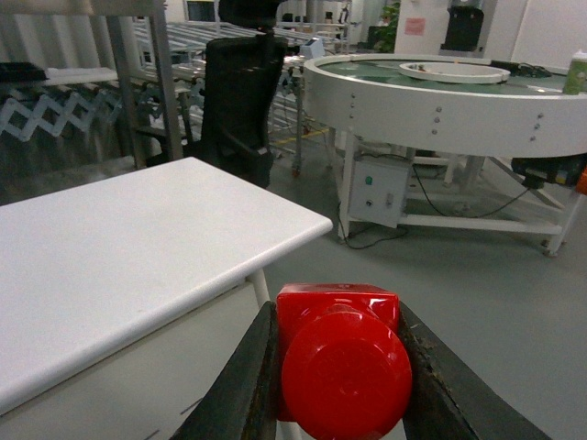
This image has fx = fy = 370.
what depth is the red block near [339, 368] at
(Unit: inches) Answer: 2.8in.
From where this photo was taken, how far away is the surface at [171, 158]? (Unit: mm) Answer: 1320mm.
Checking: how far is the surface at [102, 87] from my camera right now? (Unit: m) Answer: 1.714m.
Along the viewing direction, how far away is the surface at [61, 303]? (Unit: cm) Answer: 48.9cm.
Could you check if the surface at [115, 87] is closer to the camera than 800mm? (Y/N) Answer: N.
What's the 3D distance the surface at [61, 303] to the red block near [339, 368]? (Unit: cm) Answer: 53.3cm.
